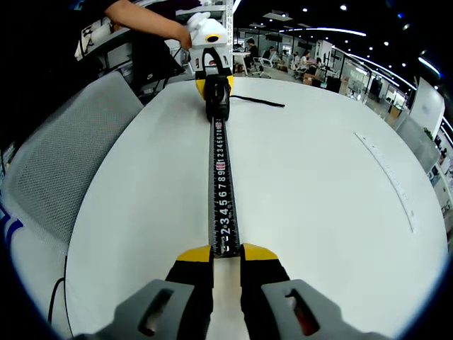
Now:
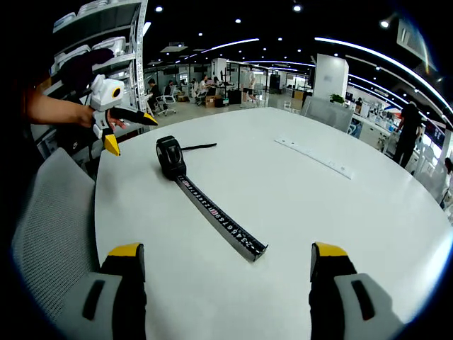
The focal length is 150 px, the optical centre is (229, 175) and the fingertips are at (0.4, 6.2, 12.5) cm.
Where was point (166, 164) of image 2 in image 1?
[209, 103]
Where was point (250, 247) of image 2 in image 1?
[223, 235]
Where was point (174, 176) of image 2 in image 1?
[212, 116]
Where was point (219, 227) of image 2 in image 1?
[210, 188]
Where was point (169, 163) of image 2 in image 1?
[211, 101]
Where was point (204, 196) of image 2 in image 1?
[226, 144]
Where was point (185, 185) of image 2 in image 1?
[215, 126]
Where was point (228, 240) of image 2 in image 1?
[209, 210]
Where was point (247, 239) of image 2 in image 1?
[228, 223]
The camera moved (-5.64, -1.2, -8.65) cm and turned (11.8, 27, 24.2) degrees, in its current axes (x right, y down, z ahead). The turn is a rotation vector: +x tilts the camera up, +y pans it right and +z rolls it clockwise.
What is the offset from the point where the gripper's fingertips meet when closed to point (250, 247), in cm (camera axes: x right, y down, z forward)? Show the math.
In image 1: (223, 235)
Lens distortion: small
With the camera's turn undone = (223, 235) rotated by (-11.8, -27, -24.2) degrees = (183, 296)
Disparity in x = 183 − 250 = -67 px
Pixels from centre = 183 − 229 = -46 px
Depth = (focal length × move right − pixels from centre × move ahead) / disparity = (150 × (-5.64) − (-46) × (-8.65)) / (-67) = (-846 − 397.9) / (-67) = -1243.9 / (-67) = 18.6 cm
Right of the camera ≈ 2.8 cm
Down from the camera ≈ 9.8 cm
Offset = (right, down, depth) − fingertips = (2.8, 9.8, 18.6) − (0.4, 6.2, 12.5) = (2.4, 3.6, 6.1) cm
Would closing now pinch that exact spot? no
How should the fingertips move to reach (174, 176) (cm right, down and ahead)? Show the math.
In image 1: (212, 116)
Lens distortion: small
With the camera's turn undone = (212, 116) rotated by (-11.8, -27, -24.2) degrees = (113, 171)
Disparity in x = 113 − 174 = -61 px
Pixels from centre = 113 − 229 = -116 px
Depth = (focal length × move right − pixels from centre × move ahead) / disparity = (150 × (-5.64) − (-116) × (-8.65)) / (-61) = (-846 − 1003.4) / (-61) = -1849.4 / (-61) = 30.3 cm
Right of the camera ≈ -11.6 cm
Down from the camera ≈ 0.2 cm
Offset = (right, down, depth) − fingertips = (-11.6, 0.2, 30.3) − (0.4, 6.2, 12.5) = (-12.0, -6.0, 17.8) cm
Would closing now pinch that exact spot? no
